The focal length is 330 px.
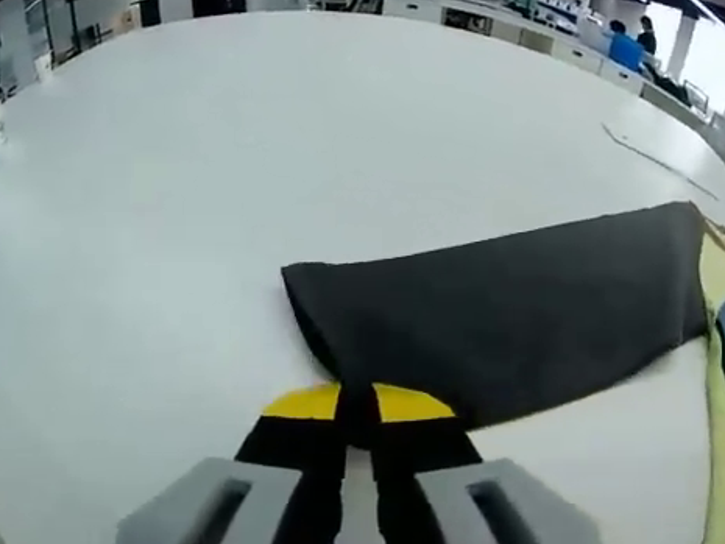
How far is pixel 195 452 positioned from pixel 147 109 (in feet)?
1.237

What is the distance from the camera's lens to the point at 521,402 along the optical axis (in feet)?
0.414

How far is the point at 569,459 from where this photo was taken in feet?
0.361

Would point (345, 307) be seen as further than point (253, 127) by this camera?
No

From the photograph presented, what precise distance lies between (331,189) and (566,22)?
614.3 centimetres

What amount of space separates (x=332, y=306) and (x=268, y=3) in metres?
2.531

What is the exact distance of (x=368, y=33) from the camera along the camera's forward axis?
559mm

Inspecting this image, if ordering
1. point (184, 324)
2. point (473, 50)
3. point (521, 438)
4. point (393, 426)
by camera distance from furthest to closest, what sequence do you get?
point (473, 50)
point (184, 324)
point (521, 438)
point (393, 426)

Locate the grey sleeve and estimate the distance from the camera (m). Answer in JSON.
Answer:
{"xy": [510, 317], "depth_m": 0.153}

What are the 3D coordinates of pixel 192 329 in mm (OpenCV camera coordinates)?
(-80, 29, 141)

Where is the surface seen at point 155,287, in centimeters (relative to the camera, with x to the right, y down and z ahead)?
(-11.1, 1.0, 15.2)

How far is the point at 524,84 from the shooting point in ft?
1.393

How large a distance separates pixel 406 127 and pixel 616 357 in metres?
0.248

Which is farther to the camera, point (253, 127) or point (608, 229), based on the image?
point (253, 127)

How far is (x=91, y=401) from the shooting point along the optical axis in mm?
108

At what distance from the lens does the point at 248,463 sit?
0.212 ft

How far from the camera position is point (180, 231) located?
179mm

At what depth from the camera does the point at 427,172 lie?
231 millimetres
